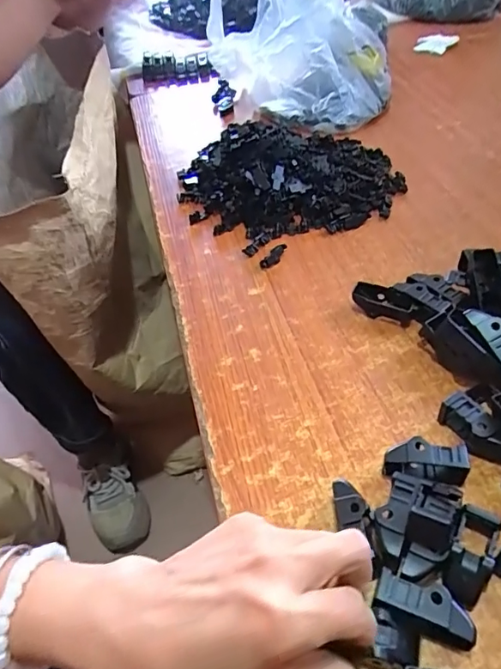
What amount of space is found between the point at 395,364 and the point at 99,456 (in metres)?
0.600

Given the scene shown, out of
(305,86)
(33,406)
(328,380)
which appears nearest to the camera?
(328,380)

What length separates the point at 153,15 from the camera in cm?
100.3

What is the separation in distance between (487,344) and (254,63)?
50.3 centimetres

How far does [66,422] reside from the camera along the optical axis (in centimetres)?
75.8

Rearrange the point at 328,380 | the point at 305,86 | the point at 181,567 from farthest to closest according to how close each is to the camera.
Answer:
the point at 305,86 > the point at 328,380 > the point at 181,567

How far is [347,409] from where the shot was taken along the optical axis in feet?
1.169

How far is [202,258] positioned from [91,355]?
0.828 feet

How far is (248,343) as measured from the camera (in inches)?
15.96

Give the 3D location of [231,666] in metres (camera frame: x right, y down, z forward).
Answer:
(-0.007, 0.128, 0.198)

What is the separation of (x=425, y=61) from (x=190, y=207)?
20.85 inches

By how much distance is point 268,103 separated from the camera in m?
0.637

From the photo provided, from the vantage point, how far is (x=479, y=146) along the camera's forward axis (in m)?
0.583

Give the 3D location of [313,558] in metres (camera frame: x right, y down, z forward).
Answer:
(0.028, 0.097, 0.220)

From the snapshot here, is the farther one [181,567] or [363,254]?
[363,254]

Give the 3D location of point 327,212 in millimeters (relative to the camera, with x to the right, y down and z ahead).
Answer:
(78, -123, 497)

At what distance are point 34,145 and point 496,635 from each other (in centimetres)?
87.5

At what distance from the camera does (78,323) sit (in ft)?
2.018

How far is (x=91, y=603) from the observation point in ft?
0.764

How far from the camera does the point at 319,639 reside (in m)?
0.206

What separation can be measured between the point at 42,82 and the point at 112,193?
1.019 ft

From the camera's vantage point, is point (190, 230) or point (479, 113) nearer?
point (190, 230)

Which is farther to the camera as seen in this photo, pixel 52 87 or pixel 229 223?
pixel 52 87
